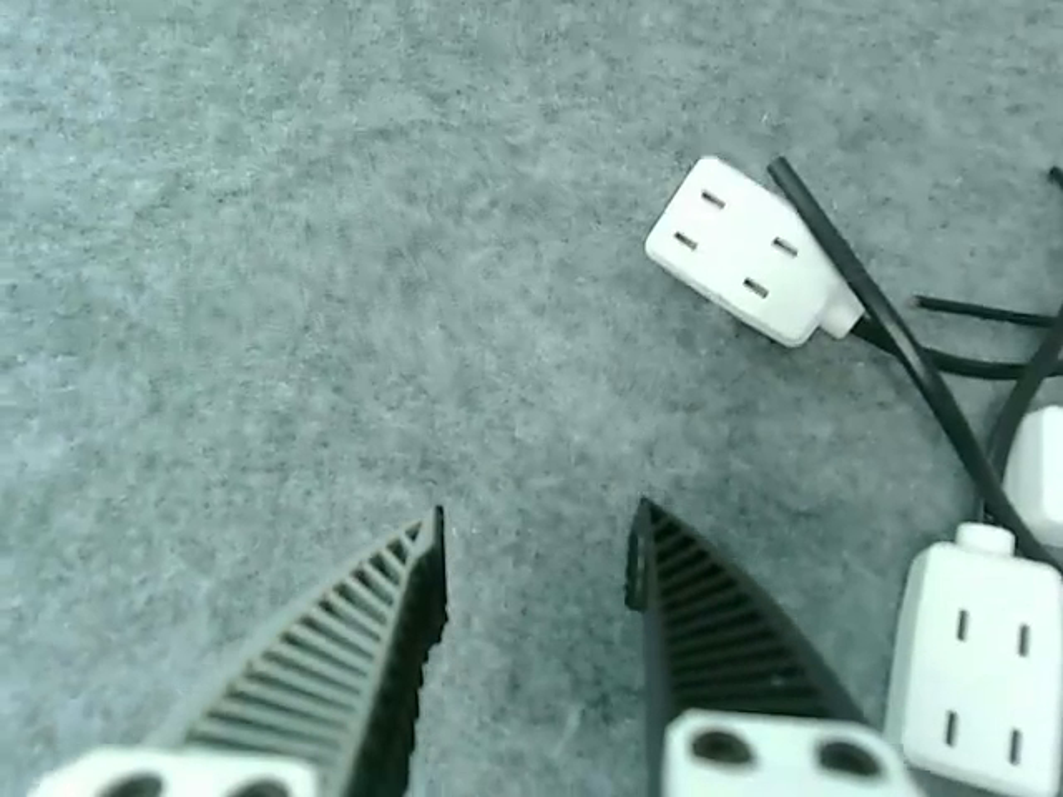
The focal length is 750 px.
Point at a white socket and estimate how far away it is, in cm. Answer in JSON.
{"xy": [748, 249], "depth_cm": 19.2}
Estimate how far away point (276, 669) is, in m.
0.087
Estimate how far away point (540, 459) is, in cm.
19.5
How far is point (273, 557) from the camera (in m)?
0.184
